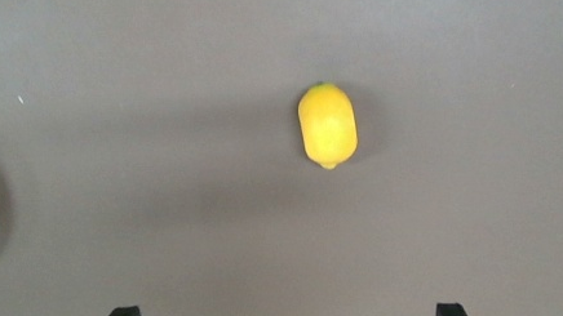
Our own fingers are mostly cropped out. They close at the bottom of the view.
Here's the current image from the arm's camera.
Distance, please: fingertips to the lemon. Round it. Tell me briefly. 34 cm, roughly.
